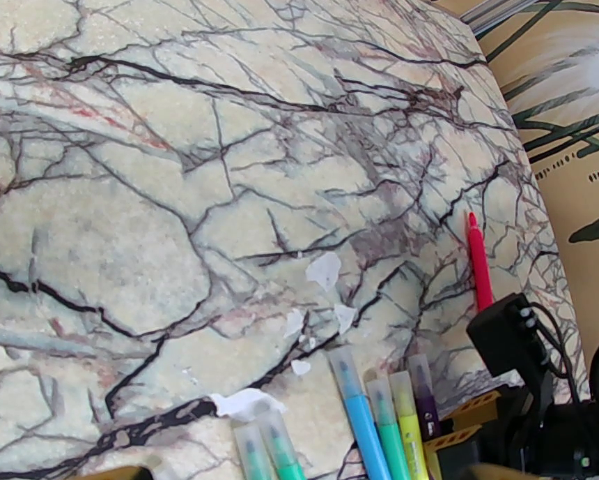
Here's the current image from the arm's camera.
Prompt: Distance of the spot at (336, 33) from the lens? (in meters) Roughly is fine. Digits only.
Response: 0.44

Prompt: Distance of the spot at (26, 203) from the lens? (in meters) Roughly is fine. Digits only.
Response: 0.22

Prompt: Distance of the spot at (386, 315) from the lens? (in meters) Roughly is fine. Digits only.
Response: 0.36

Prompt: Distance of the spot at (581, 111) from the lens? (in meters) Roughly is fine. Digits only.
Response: 0.65

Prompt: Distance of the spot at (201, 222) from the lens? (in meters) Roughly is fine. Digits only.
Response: 0.29

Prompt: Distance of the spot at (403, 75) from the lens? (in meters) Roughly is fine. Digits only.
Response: 0.50

